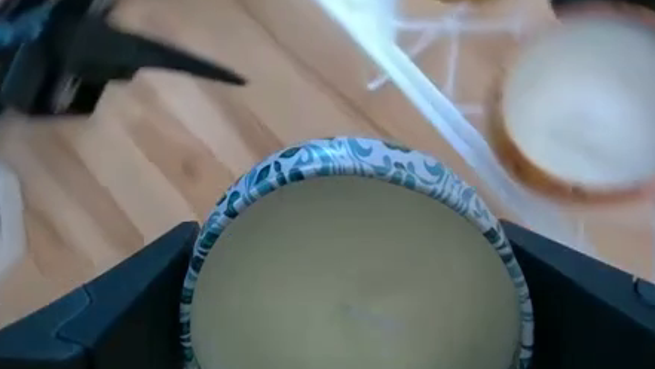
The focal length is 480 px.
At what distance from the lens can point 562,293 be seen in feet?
0.272

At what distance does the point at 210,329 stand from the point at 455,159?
27.2 cm

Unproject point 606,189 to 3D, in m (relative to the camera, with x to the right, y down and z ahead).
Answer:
(0.081, 0.001, 0.144)

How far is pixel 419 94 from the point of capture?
0.192 m

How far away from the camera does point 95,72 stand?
228 millimetres

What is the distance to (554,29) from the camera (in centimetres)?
15.6

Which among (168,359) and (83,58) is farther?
(83,58)

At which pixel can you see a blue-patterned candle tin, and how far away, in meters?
(355, 295), 0.086 meters

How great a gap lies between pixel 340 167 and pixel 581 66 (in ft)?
0.371

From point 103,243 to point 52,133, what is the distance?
11.6cm

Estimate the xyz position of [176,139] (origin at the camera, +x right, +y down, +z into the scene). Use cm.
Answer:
(-12.3, -3.7, 38.7)

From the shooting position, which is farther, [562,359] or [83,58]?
[83,58]

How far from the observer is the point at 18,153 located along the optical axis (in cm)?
42.5

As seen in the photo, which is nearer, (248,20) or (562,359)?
(562,359)

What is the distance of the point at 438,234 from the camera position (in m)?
0.083

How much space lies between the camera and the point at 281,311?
8.6cm

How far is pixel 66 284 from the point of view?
0.391 meters

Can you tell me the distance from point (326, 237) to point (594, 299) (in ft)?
0.139
